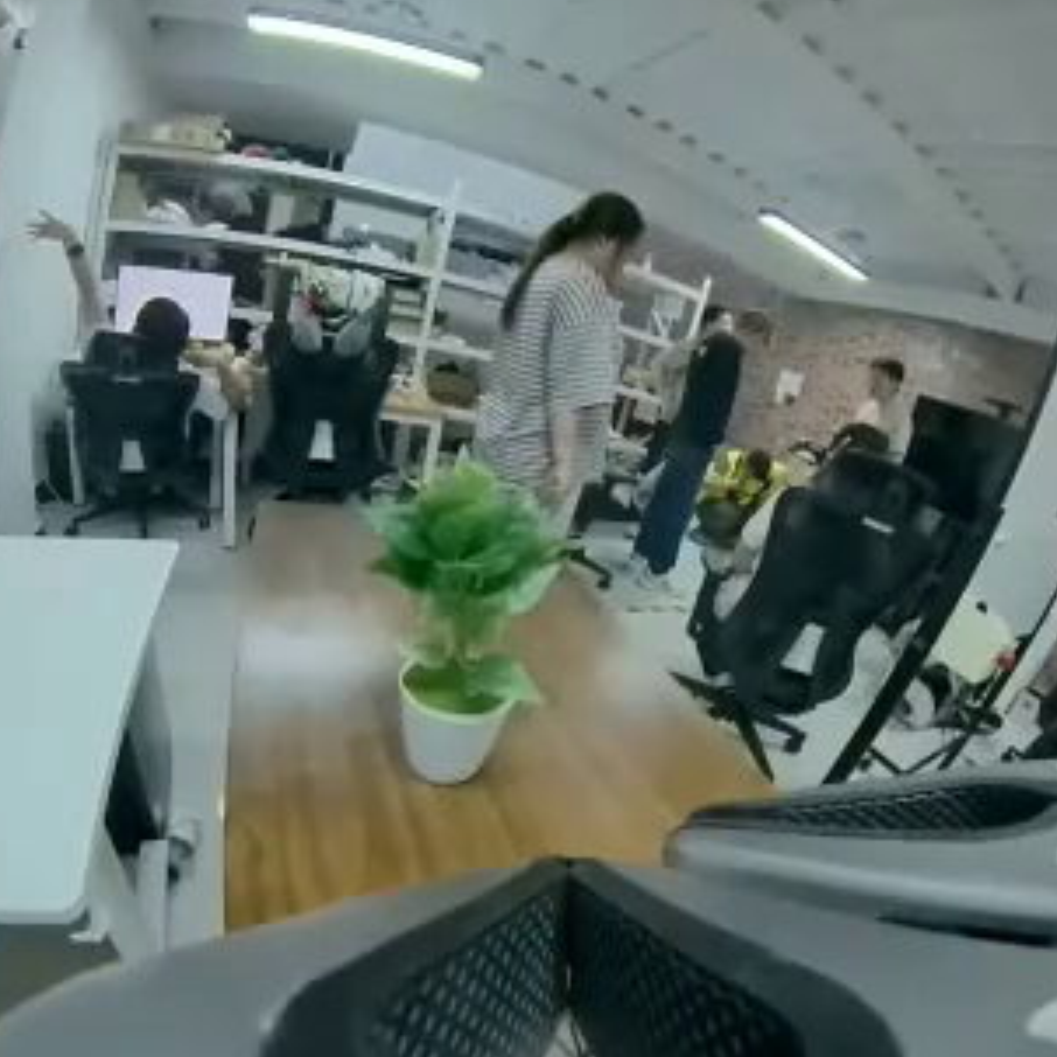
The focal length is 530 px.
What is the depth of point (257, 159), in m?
2.077
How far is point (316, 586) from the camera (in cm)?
74.8
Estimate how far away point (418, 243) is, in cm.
294.3
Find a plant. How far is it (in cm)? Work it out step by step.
Position in the image: (470, 551)
Endpoints: (441, 473), (509, 702)
Size in pixels = sqrt((509 - 441)^2 + (702 - 473)^2) = 239 px
True size ≈ 19.7 cm
Distance from the camera = focal length * true size / size in pixels = 530 * 19.7 / 239 = 43.7 cm
